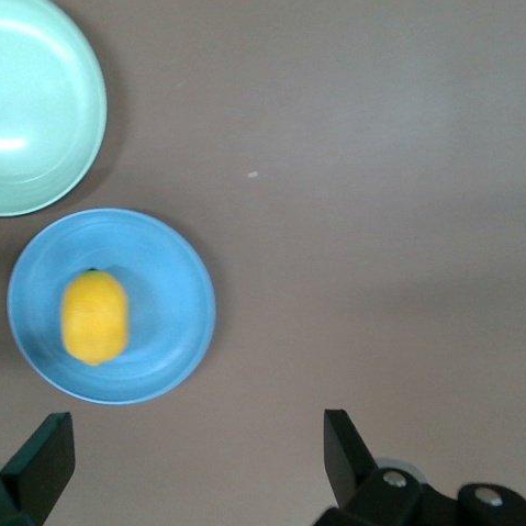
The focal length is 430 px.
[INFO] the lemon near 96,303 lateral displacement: left 10.2 cm
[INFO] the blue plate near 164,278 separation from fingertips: 26.5 cm
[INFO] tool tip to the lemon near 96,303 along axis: 21.2 cm
